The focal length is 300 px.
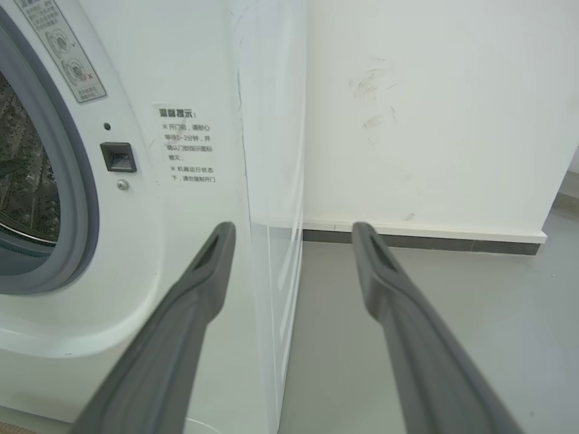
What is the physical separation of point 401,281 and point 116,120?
210 millimetres

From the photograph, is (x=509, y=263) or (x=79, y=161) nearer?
(x=79, y=161)

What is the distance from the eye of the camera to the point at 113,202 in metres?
0.240

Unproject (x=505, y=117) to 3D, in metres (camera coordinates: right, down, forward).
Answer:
(0.517, -0.239, 0.696)

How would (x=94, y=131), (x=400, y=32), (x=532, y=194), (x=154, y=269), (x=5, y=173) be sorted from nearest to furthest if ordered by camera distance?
(x=94, y=131), (x=154, y=269), (x=5, y=173), (x=400, y=32), (x=532, y=194)

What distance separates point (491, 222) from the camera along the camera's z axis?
2.712 ft

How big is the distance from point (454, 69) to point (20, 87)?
2.530 ft

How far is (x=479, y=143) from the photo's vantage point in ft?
2.400

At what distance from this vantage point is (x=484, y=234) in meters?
0.833

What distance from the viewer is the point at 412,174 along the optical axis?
79.4 centimetres

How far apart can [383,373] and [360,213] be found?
1.430ft

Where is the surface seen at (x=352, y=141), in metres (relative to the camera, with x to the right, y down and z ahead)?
(0.165, -0.200, 0.779)

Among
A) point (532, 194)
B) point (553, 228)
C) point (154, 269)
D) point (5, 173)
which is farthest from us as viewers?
point (553, 228)

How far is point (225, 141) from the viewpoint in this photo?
18.0 centimetres

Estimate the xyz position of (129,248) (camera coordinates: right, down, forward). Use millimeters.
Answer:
(-142, 28, 263)

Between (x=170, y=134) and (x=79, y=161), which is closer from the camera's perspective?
(x=170, y=134)

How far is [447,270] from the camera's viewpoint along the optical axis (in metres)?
0.813

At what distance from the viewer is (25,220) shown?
1.731ft

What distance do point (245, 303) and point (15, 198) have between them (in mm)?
563

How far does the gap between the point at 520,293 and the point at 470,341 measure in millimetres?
240

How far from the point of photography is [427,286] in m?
0.765

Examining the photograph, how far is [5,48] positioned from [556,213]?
4.746 ft

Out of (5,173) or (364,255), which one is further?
(5,173)
